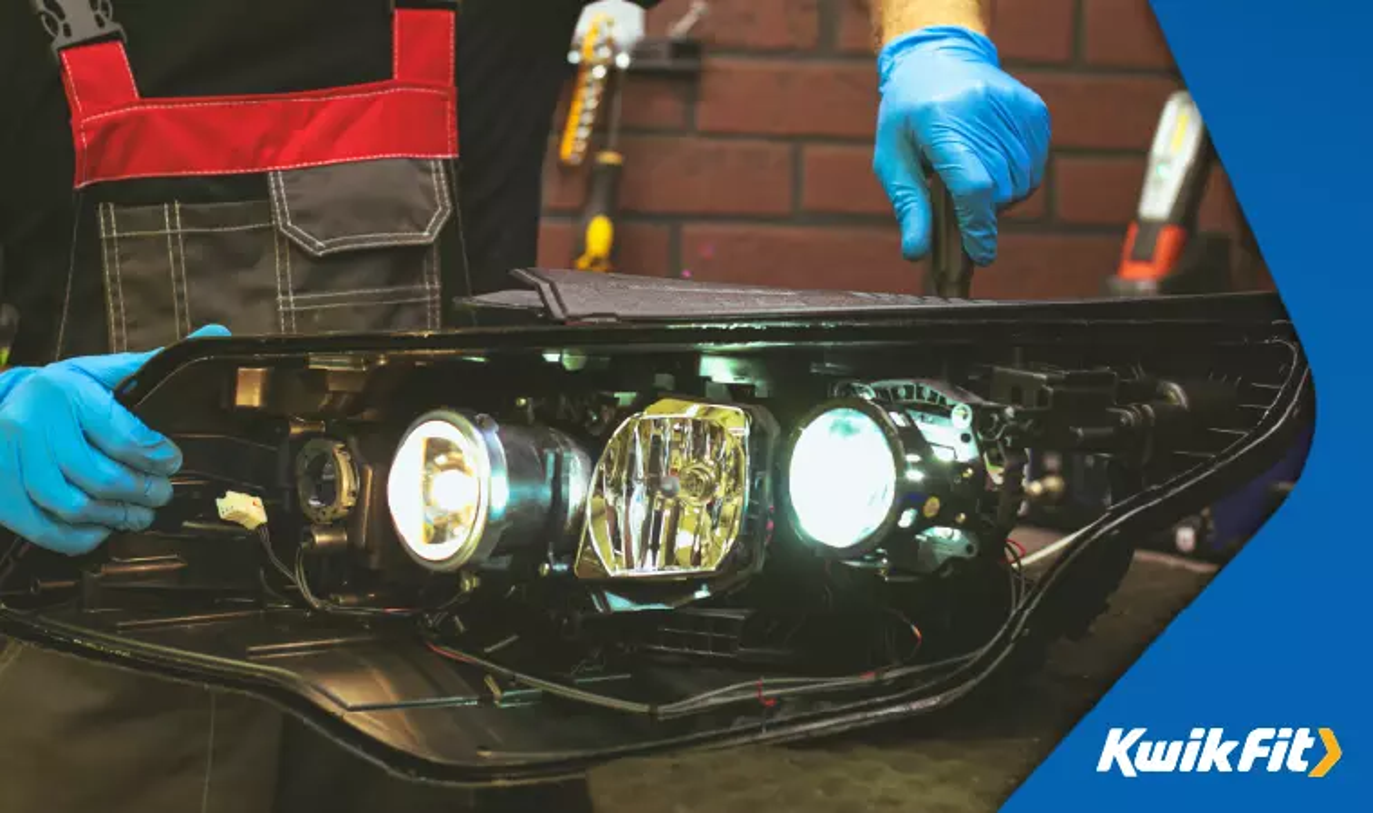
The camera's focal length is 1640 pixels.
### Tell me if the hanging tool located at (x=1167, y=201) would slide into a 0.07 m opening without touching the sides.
yes

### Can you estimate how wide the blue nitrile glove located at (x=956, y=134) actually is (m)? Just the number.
0.11

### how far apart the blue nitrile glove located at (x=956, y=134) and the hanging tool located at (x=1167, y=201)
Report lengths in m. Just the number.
0.38

